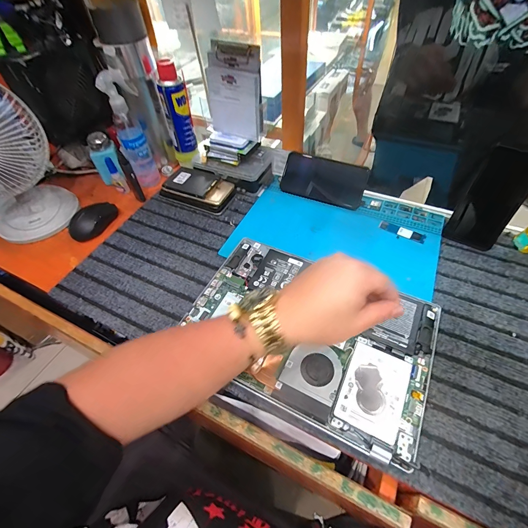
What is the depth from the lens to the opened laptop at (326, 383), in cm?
40.8
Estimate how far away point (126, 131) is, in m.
0.555
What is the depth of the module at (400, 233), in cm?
52.1
